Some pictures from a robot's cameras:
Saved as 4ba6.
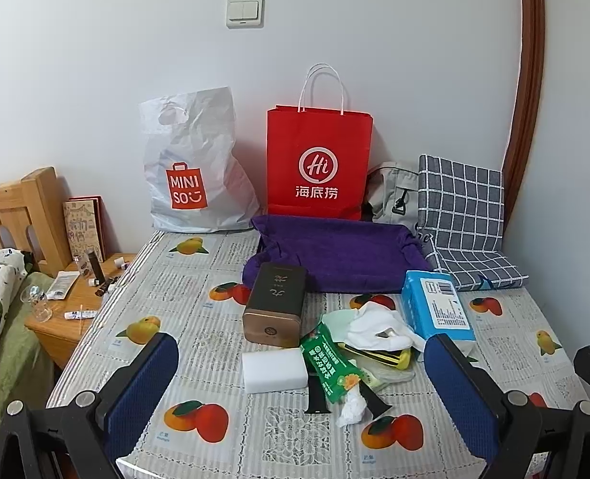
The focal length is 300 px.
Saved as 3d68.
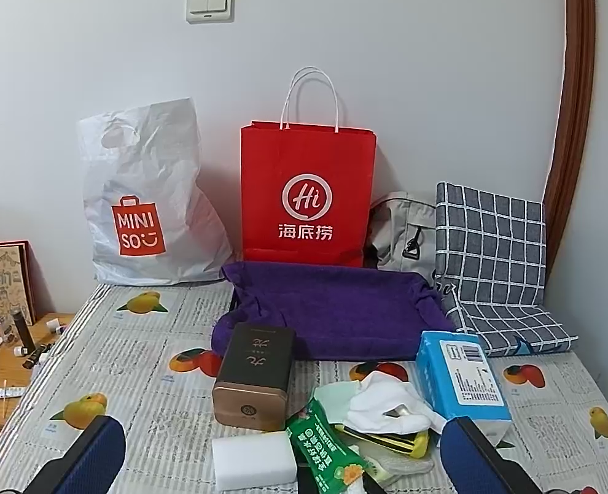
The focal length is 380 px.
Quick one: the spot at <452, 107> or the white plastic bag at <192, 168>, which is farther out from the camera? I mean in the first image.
the spot at <452, 107>
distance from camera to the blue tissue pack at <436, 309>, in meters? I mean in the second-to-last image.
0.407 metres
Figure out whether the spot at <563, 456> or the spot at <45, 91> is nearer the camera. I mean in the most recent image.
the spot at <563, 456>
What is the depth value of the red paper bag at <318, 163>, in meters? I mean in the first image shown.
0.637 metres
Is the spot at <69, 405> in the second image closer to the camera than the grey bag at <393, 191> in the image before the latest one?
yep
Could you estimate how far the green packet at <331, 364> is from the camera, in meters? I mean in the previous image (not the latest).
0.354 metres
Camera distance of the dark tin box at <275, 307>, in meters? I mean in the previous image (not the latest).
0.397 metres
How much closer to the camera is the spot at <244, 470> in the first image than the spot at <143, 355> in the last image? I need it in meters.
0.230 metres
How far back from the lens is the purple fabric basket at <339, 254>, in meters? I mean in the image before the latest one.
0.616 metres
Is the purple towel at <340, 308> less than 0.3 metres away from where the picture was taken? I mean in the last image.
nope
